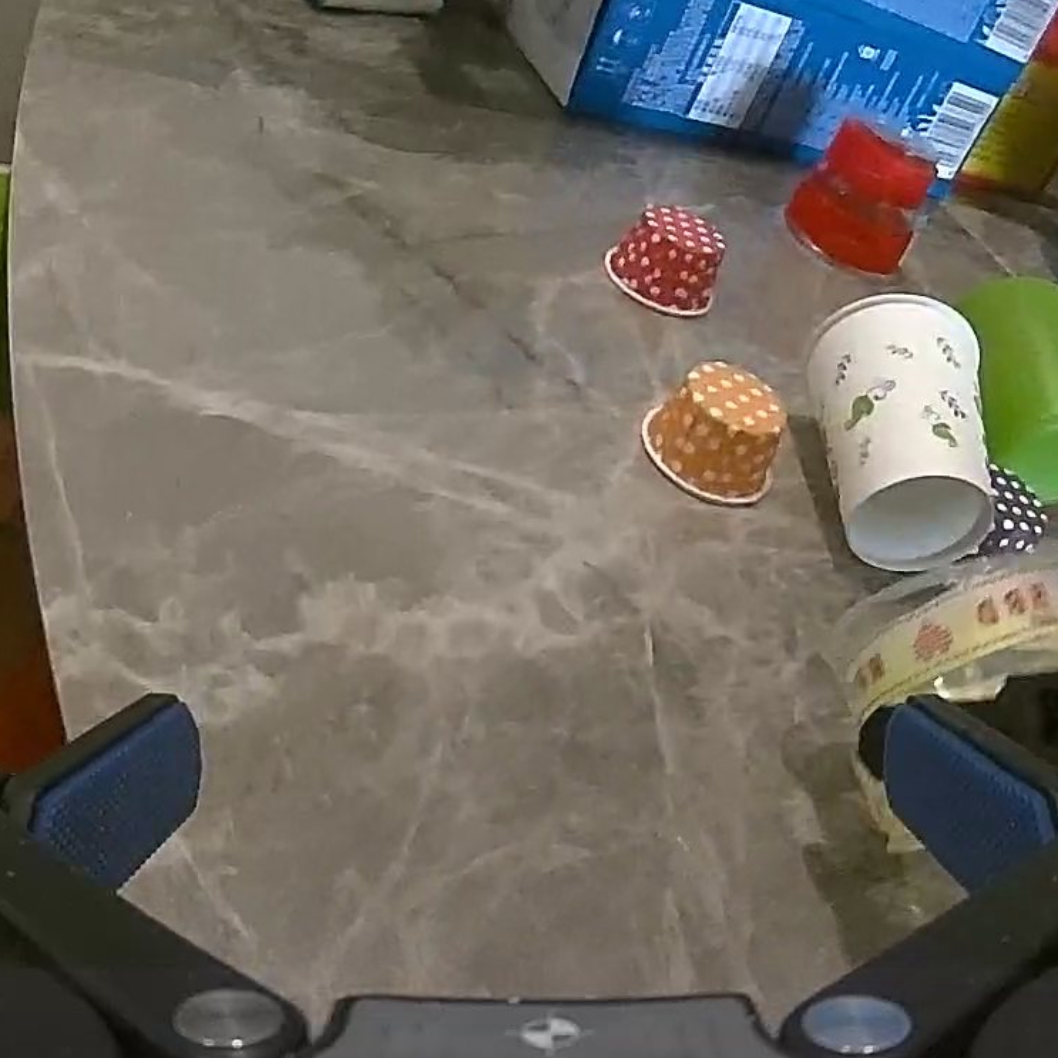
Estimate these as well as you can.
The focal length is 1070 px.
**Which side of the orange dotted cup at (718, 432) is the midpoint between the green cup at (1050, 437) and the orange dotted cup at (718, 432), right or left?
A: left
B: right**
B

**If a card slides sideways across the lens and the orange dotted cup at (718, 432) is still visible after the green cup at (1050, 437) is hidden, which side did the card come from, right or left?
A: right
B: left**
A

